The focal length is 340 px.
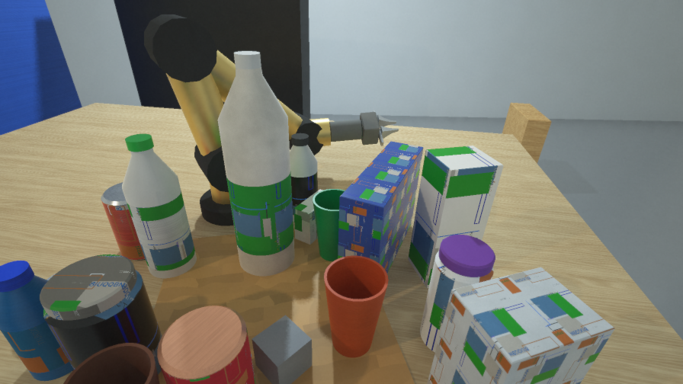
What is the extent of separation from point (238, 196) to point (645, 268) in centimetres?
211.8

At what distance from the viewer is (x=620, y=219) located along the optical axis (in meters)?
2.109

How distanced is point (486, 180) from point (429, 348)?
220 mm

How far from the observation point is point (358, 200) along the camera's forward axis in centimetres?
41.7

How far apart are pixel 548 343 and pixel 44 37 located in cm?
216.9

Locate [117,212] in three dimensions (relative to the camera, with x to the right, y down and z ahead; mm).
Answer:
(-324, 30, 496)

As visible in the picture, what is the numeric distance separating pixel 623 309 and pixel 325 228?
440mm

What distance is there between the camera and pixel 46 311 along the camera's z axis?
0.297 meters

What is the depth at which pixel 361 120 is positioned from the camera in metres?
0.799

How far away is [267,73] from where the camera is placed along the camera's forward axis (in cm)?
159.2

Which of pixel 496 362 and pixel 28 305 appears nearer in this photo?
pixel 496 362

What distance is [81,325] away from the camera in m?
0.297

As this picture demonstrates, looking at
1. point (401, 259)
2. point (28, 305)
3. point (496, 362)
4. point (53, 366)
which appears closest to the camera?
point (496, 362)

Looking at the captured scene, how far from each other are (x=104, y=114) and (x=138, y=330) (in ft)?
3.638

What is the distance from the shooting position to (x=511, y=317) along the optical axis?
256mm

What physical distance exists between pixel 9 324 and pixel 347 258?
1.110ft

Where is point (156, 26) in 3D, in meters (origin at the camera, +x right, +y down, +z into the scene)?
(-0.249, -0.223, 0.461)

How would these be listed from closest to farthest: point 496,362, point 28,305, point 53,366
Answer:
1. point 496,362
2. point 28,305
3. point 53,366

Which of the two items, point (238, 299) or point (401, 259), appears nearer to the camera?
point (238, 299)

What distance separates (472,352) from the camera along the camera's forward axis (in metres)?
0.264

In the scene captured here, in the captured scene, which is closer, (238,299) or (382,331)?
(382,331)

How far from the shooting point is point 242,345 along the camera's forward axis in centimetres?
29.7

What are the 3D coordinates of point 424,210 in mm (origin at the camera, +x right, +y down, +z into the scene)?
(119, 27, 490)
